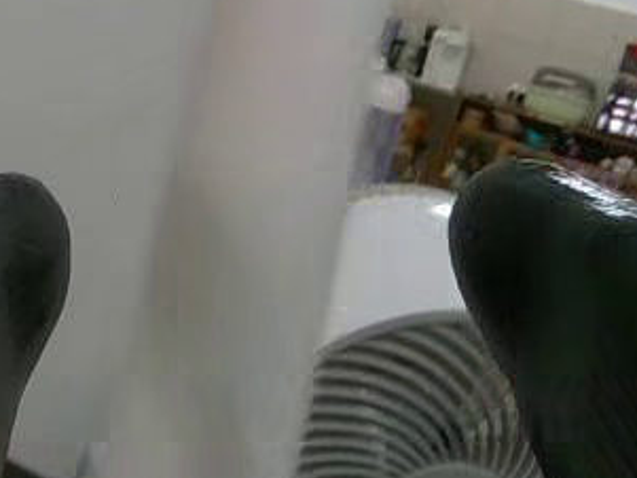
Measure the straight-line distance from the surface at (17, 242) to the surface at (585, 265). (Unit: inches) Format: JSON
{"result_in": 2.1}
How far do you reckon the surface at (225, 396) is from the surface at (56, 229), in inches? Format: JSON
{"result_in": 1.5}
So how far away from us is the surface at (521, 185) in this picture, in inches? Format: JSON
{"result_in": 3.8}
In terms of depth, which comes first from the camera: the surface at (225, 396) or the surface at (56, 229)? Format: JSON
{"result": "surface at (56, 229)"}
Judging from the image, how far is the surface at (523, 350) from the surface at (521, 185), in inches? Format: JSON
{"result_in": 0.7}
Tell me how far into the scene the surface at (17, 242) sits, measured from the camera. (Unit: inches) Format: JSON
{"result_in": 3.2}
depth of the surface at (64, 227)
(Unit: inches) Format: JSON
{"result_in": 3.9}
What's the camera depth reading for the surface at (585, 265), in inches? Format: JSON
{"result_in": 3.2}
